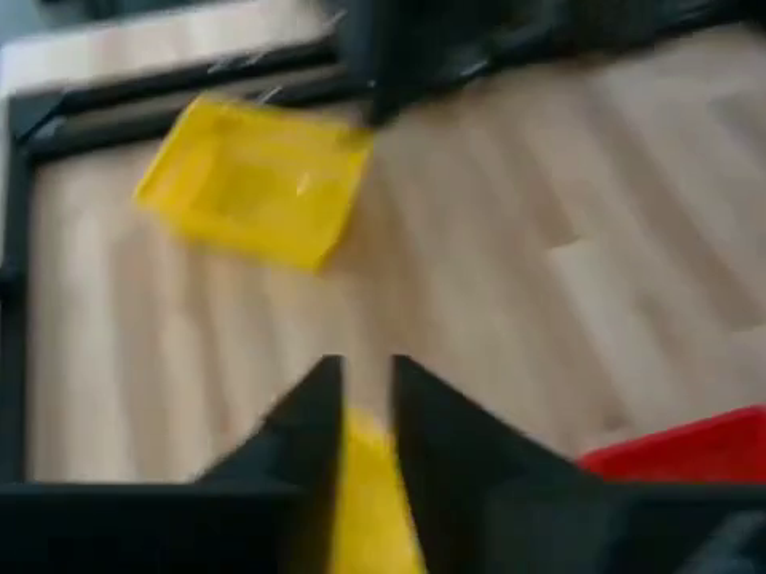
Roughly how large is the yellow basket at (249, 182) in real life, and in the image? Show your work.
True span ≈ 15.3 cm
Opposite edges: (160, 151), (351, 203)
Span in pixels = √((351 − 160)² + (203 − 151)²) = 198 px
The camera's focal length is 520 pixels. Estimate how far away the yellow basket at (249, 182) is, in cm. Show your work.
Distance from the camera = focal length × true span / span in pixels = 520 × 15.3 / 198 = 40.2 cm
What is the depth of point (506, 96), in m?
0.483
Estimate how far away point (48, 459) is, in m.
0.341
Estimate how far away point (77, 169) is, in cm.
44.7
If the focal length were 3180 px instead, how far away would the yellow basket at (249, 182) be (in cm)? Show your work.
Distance from the camera = focal length × true span / span in pixels = 3180 × 15.3 / 198 = 245.7 cm
